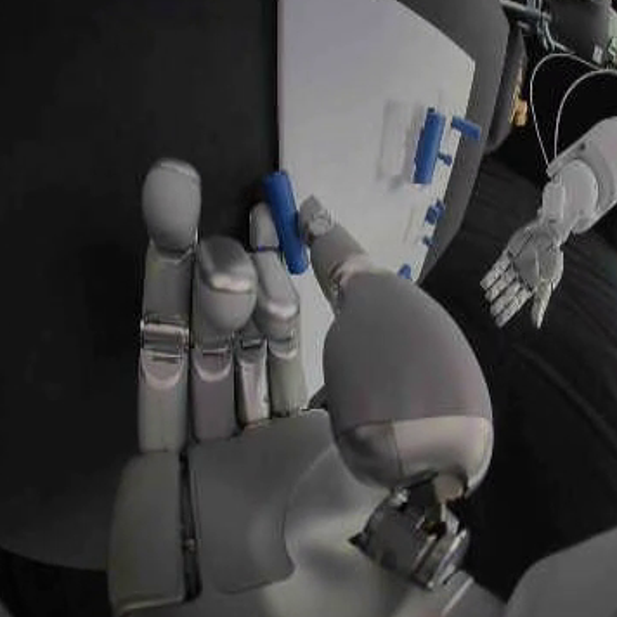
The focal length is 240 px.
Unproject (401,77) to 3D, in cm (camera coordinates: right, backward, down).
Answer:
(8.1, -15.0, -15.6)

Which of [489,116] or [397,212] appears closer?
[397,212]

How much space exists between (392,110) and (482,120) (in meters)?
0.48

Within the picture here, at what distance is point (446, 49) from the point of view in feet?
0.56

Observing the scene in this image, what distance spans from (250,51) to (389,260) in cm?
27.6

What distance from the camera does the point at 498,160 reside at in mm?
2035

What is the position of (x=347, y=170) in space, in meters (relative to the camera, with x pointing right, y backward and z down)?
(0.031, -0.167, -0.085)

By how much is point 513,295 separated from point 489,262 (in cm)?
123.3

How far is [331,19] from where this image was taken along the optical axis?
0.297 feet

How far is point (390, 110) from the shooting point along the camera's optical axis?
162mm

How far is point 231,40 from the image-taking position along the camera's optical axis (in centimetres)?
7.2

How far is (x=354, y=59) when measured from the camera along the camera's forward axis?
4.53 inches

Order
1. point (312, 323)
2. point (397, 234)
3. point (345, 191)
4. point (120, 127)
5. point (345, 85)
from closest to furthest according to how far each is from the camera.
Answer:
point (120, 127) < point (345, 85) < point (345, 191) < point (312, 323) < point (397, 234)

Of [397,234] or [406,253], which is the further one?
[406,253]

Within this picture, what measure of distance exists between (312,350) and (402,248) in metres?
0.19

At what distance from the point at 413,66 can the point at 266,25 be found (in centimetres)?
15.4

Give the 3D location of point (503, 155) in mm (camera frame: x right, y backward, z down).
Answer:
(2439, -2023, -1446)

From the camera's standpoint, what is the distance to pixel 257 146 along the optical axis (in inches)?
4.37

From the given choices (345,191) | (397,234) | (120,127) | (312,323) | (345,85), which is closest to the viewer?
(120,127)

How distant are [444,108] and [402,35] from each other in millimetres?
142

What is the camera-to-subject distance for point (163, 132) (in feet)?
0.25

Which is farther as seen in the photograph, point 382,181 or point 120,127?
point 382,181

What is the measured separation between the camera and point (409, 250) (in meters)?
0.36
